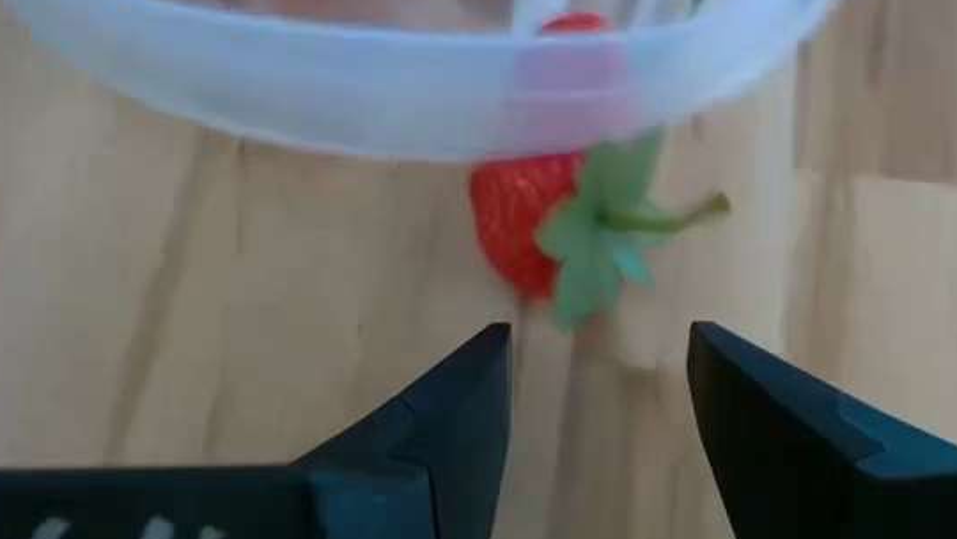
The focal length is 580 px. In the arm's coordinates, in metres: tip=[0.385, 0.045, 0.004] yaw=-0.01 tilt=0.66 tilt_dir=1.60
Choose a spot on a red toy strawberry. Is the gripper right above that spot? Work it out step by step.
Red toy strawberry: pixel (514, 218)
Going straight down, the gripper lands at: (597, 360)
Offset right in the image: about -0.016 m
Offset up in the image: about 0.023 m
Image right, in the arm's axes = (cos(yaw), sin(yaw)) = (cos(-0.01), sin(-0.01)) = (1.000, -0.010)
Image up, in the arm's axes = (-sin(yaw), cos(yaw)) = (0.010, 1.000)
Move = offset right * image right + offset up * image up = -0.016 * (1.000, -0.010) + 0.023 * (0.010, 1.000) = (-0.016, 0.023) m
Goal = tip + move = (0.385, 0.045) + (-0.016, 0.023) = (0.369, 0.068) m
Length of the move = sqrt((-0.016)^2 + 0.023^2) = 0.028 m
Lined up (within 0.02 m)? 0.028 >= 0.02, so no
